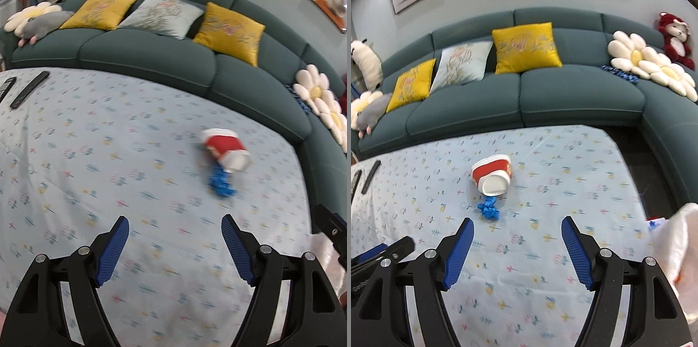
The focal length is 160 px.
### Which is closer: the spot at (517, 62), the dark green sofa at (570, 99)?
the dark green sofa at (570, 99)

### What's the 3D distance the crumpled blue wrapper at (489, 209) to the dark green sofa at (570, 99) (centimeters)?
~66cm

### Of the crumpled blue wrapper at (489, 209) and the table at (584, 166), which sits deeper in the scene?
the table

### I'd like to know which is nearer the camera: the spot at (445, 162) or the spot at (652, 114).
the spot at (445, 162)

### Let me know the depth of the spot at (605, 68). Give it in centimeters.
~85cm

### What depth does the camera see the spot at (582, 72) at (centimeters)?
~79cm

